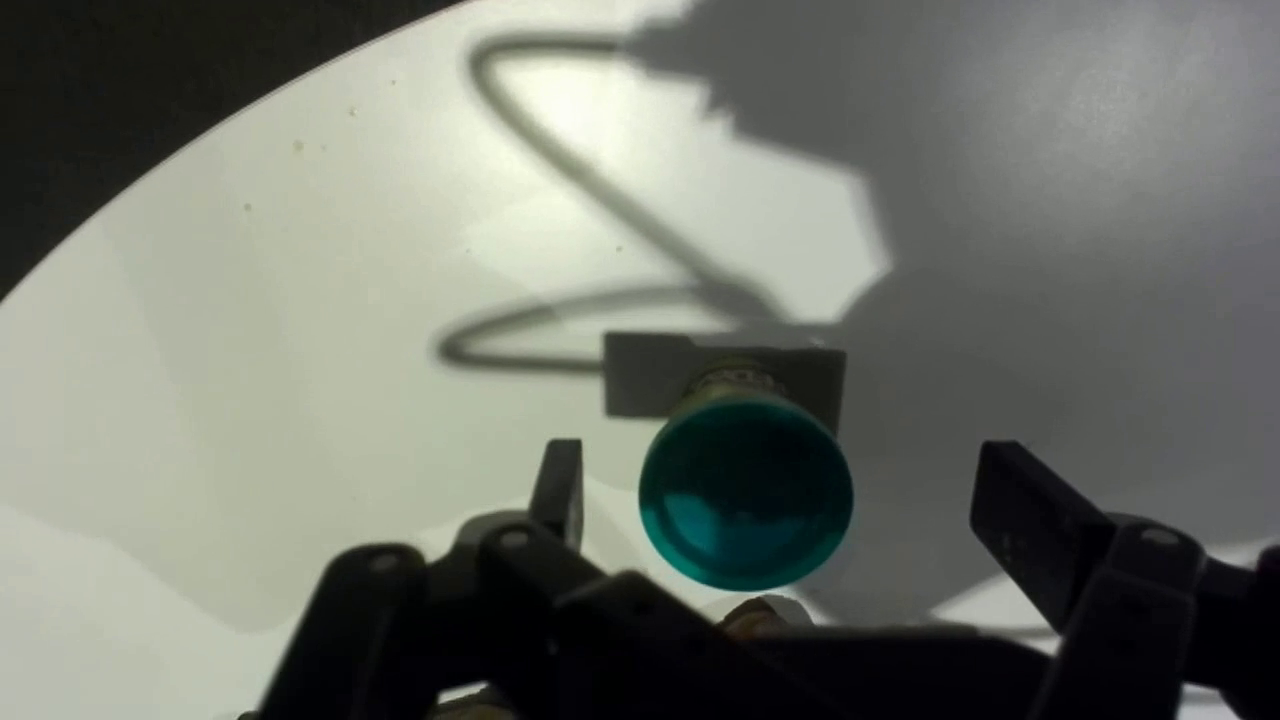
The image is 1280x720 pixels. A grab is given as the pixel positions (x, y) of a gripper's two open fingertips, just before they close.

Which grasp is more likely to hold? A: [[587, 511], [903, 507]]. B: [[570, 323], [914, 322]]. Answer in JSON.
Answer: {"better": "A", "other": "slips"}

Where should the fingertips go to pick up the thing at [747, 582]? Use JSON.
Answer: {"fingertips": [[608, 459], [876, 437]]}

